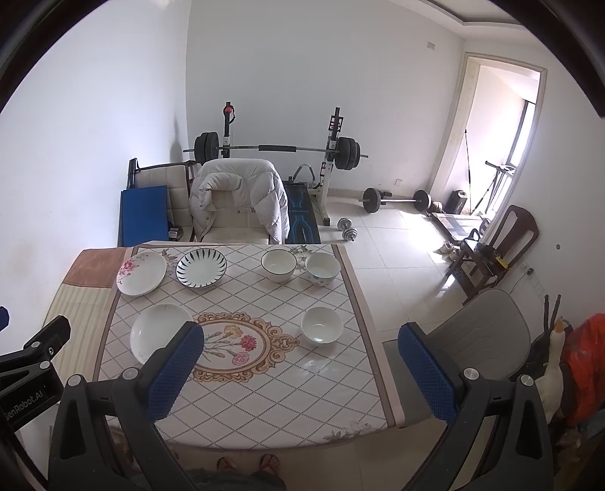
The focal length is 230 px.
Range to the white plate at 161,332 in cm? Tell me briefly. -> The white plate at 161,332 sits about 55.1cm away.
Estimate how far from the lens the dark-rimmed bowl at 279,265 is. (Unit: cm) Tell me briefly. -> Maybe 79.8cm.
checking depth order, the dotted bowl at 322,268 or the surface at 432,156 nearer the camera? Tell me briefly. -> The dotted bowl at 322,268 is closer.
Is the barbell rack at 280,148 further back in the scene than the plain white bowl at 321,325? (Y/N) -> Y
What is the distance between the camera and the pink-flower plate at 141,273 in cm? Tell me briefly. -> About 70.7cm.
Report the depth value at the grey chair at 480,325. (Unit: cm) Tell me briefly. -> 71.2cm.
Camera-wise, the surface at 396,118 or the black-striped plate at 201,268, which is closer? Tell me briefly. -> the black-striped plate at 201,268
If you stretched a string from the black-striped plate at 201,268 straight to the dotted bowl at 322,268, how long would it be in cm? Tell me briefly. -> Just about 42.2cm.
